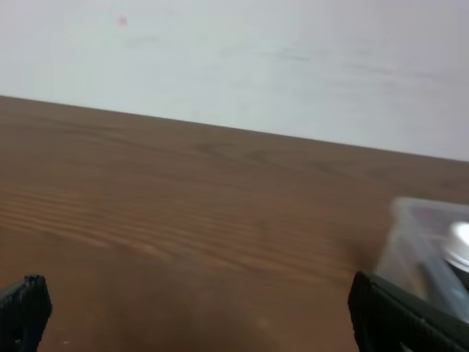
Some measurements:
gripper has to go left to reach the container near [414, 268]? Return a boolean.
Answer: False
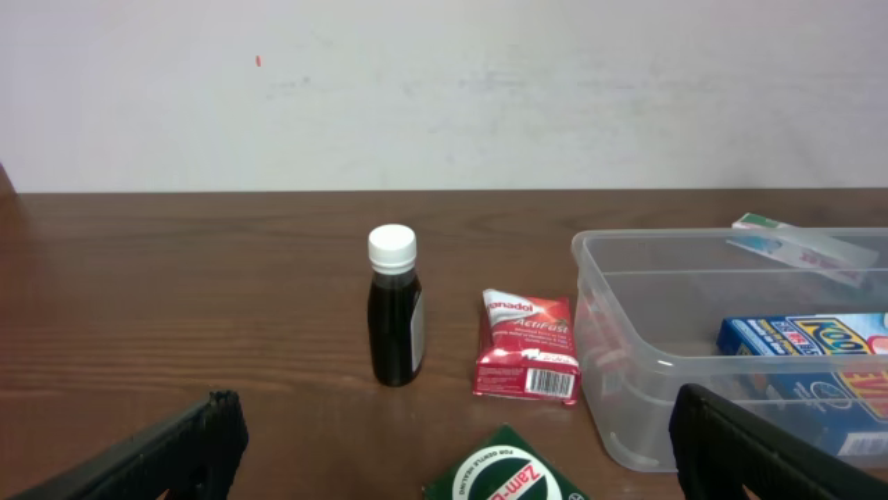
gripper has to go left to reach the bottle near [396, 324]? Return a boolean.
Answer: True
